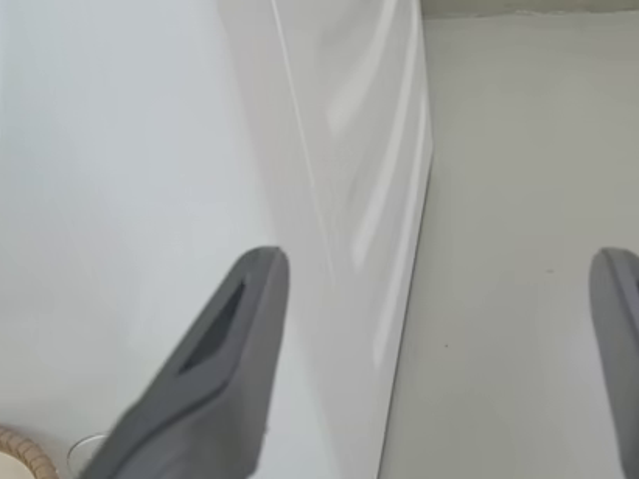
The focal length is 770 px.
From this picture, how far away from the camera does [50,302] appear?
363mm

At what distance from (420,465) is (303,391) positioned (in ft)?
0.65

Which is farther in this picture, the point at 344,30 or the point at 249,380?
the point at 344,30

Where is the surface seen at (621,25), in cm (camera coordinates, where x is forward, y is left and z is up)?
(95.6, -39.2, 28.1)

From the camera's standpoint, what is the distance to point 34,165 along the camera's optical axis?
0.31 metres

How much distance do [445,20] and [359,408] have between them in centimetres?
73.5

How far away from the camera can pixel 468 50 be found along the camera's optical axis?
38.29 inches

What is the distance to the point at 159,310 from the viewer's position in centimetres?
35.1

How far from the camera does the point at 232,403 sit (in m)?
0.08

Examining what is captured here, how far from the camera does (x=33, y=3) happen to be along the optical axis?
0.855 feet

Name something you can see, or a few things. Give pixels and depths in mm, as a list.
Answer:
- washing machine (122, 55): 266 mm

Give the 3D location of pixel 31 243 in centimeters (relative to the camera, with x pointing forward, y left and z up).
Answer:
(33.9, 12.1, -0.1)

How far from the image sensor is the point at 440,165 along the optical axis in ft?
2.58

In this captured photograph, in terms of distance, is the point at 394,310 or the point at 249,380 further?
the point at 394,310

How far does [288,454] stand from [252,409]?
336 mm

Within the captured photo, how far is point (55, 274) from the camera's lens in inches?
13.73

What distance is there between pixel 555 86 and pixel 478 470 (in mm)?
518

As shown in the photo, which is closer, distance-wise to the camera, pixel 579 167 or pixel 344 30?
pixel 344 30
